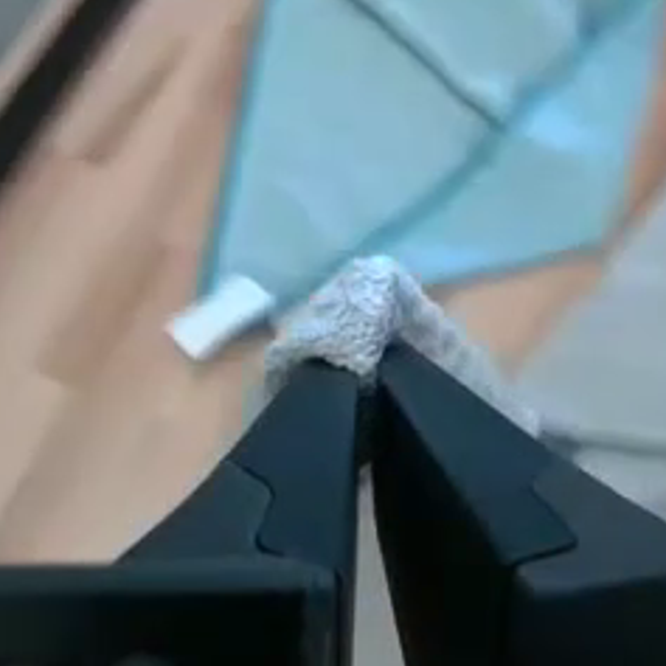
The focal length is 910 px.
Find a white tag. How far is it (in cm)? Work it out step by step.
Pixel: (237, 304)
Edges: (182, 346), (260, 287)
Apparent size = √((260 - 182)² + (346 - 287)²) = 98 px
Real size ≈ 5.0 cm
Depth = focal length · real size / apparent size = 910 · 5.0 / 98 = 46.4 cm
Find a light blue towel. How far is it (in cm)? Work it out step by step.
Pixel: (453, 60)
Edges: (252, 54), (637, 132)
Apparent size = √((637 - 252)² + (132 - 54)²) = 393 px
Real size ≈ 22.9 cm
Depth = focal length · real size / apparent size = 910 · 22.9 / 393 = 53.0 cm
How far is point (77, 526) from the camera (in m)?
0.422
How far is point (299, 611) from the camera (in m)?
0.035
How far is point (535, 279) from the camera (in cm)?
48.1
